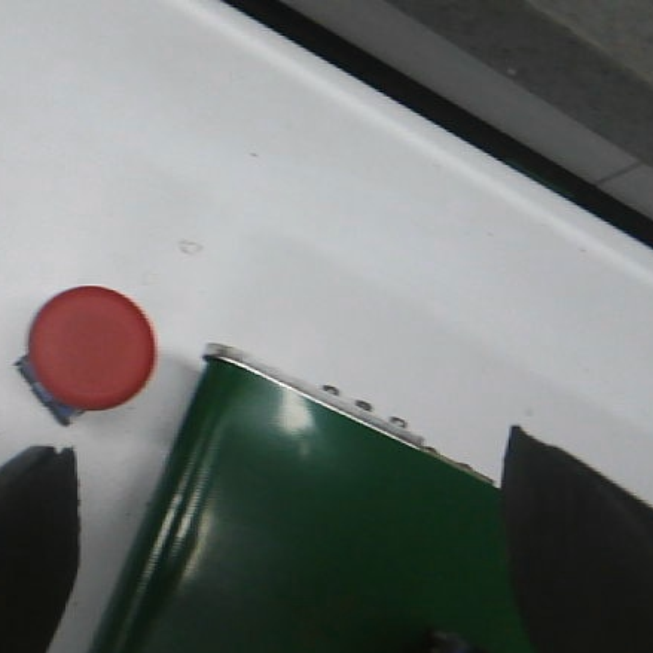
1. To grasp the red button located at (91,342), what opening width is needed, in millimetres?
39 mm or so.
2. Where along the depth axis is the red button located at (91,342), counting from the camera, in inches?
Approximately 8.8 in.
